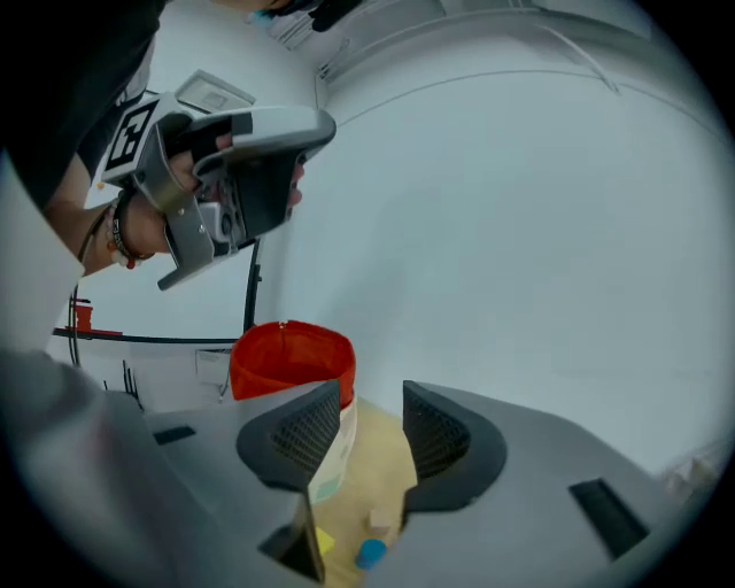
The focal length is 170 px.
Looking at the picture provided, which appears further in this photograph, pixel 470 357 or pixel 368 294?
pixel 368 294

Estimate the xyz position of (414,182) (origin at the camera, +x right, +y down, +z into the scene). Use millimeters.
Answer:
(149, -374, 512)

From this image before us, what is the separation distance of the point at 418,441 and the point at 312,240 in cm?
82.9

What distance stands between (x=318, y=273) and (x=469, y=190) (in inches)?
24.57

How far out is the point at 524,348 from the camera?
306mm

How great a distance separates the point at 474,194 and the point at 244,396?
625mm

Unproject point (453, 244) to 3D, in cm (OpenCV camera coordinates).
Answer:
(22.4, -13.3, 42.9)

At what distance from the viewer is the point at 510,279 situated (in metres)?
0.341

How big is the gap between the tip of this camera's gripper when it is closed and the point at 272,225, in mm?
149

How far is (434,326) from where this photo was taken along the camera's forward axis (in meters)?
0.435

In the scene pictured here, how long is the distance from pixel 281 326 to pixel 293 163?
0.263 metres

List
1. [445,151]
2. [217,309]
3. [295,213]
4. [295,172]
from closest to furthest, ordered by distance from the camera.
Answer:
[295,172] < [445,151] < [217,309] < [295,213]

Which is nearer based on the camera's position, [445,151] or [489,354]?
[489,354]

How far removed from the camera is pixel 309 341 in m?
0.306

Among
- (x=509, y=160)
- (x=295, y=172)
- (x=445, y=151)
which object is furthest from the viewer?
(x=445, y=151)

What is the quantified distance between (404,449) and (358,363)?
0.294m

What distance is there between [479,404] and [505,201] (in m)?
0.511

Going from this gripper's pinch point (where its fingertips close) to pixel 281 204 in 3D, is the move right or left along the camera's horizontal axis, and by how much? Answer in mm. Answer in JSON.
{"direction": "left", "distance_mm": 72}

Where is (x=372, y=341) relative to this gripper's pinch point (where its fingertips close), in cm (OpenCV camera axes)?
(1.8, 9.8, 42.9)

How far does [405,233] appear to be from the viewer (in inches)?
20.16

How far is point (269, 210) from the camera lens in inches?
5.35

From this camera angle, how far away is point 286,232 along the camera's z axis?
3.100 ft

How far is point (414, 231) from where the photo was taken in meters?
0.497

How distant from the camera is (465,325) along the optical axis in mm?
390

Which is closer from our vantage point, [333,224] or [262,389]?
[262,389]

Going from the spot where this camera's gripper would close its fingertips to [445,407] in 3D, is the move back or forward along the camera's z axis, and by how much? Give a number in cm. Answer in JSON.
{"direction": "back", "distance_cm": 3.8}

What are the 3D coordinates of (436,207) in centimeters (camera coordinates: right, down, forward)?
(19.9, -25.5, 46.1)
